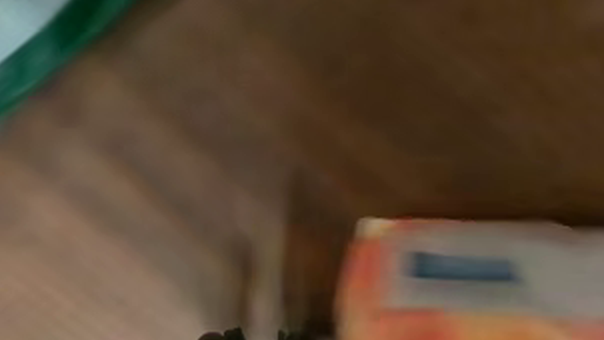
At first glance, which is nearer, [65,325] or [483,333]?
[483,333]

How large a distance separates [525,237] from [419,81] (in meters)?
0.025

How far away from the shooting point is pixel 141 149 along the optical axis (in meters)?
0.093

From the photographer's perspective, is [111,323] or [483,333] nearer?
[483,333]

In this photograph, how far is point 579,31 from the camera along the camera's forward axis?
8.1 centimetres

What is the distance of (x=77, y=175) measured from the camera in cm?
9.6

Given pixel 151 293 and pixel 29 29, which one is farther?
pixel 151 293

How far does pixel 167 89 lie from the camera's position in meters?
0.090

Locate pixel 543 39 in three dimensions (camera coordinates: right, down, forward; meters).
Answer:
(0.030, -0.016, 0.082)

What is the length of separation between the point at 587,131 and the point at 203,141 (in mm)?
51

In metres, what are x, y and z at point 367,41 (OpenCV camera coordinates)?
(0.008, -0.017, 0.084)

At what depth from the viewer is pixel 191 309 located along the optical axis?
0.103m

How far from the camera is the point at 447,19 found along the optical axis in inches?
3.25

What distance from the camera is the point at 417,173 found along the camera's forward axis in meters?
0.090

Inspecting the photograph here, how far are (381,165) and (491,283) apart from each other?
0.021 metres

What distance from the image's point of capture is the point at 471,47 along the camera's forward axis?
3.29 inches

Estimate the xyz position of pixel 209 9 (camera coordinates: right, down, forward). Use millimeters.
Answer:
(-12, -21, 85)

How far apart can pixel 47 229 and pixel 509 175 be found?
0.069 metres

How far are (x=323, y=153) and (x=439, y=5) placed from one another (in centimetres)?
2.5

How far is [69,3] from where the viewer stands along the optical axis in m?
0.077

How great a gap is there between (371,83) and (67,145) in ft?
0.149
